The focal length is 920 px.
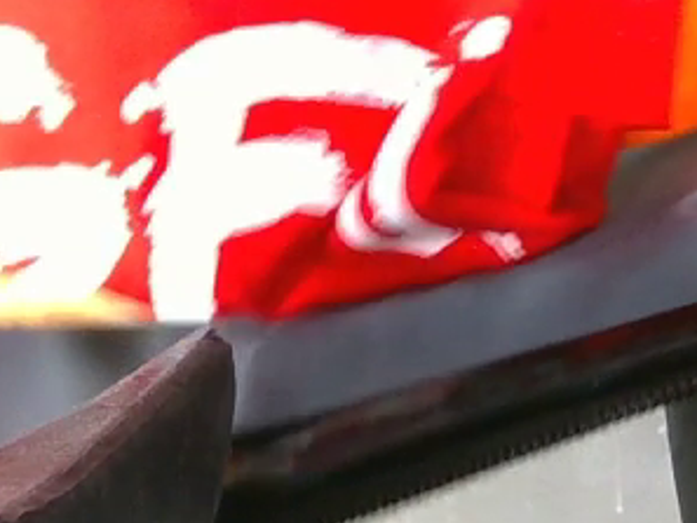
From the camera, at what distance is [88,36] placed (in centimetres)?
15.9

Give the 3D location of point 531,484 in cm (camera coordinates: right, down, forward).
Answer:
(5.2, 6.3, 25.7)

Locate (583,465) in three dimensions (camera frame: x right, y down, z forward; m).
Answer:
(0.066, 0.057, 0.254)

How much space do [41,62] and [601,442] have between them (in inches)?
6.85

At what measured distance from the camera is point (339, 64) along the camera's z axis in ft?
0.516

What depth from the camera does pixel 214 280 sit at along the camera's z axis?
16.8cm

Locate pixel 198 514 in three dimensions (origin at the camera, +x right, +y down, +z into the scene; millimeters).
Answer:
(-20, 34, 127)

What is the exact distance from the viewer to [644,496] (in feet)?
0.821

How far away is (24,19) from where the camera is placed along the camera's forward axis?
6.30 inches

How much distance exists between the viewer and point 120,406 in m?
0.116

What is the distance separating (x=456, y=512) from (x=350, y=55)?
15.3 centimetres

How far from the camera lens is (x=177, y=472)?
0.117 meters

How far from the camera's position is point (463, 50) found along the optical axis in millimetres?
155

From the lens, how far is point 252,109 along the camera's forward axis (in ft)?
0.525
